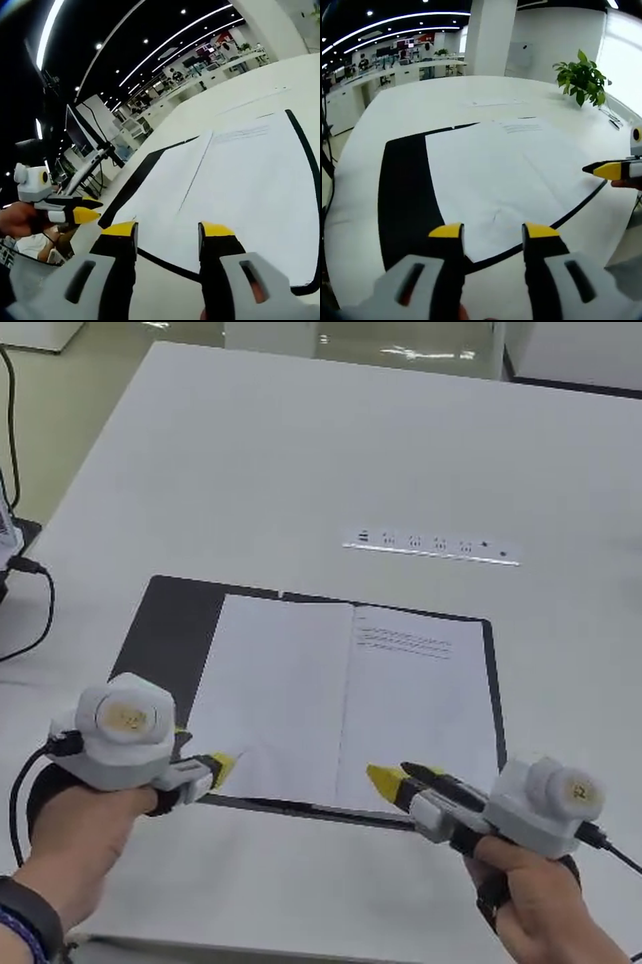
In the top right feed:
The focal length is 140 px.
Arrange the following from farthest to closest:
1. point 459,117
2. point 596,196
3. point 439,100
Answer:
point 439,100
point 459,117
point 596,196

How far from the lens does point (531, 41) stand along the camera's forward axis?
2.148 metres

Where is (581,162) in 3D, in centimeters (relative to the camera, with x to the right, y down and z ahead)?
(24.7, 0.6, 28.7)

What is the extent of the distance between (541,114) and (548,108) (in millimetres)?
118

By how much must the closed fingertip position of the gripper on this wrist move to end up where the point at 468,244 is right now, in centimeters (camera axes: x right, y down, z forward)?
(-3.2, 5.3, 4.5)

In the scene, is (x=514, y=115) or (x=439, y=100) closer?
(x=514, y=115)

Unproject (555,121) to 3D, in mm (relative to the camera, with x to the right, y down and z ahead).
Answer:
(274, -145, 461)

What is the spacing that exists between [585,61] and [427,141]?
1.012m

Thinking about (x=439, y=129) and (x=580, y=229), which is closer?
(x=580, y=229)

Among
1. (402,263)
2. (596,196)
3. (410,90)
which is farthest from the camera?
(410,90)

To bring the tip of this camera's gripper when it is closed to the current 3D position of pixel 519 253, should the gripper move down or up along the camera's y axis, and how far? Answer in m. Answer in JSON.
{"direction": "down", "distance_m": 0.070}

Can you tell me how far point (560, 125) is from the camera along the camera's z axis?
0.449 meters

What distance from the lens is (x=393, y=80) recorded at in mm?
4005

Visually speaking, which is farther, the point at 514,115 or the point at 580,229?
the point at 514,115

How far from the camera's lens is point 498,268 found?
0.140m

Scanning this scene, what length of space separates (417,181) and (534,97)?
2.288 ft

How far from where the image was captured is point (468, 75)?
101.63 inches

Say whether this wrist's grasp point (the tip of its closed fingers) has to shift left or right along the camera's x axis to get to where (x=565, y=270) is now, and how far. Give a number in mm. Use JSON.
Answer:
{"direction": "right", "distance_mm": 27}

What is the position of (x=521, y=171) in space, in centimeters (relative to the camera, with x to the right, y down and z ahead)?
(7.5, 2.2, 25.7)

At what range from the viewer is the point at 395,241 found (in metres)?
0.149

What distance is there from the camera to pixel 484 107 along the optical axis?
476 millimetres

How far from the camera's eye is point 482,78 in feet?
2.938

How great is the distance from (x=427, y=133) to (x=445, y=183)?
16.8 cm

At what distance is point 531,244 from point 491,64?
10.203 ft

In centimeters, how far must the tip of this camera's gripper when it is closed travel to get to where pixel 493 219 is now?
7.8

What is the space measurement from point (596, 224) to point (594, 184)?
94 mm

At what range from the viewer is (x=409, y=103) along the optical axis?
49.7 cm
